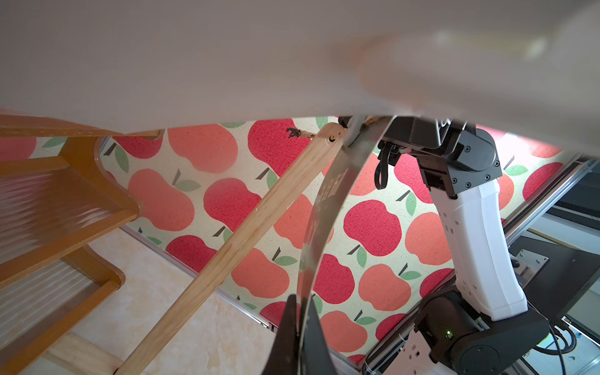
* **the point at <212, 166> vs the point at <490, 288> nearer:** point at <490, 288>
* **farther of the point at <376, 325> and the point at <466, 278>:** point at <376, 325>
* **the point at <393, 237> to the point at <376, 325> straight line (cm):** 29.9
* **less depth (the point at <303, 355> vs the point at <238, 278>):** point at <303, 355>
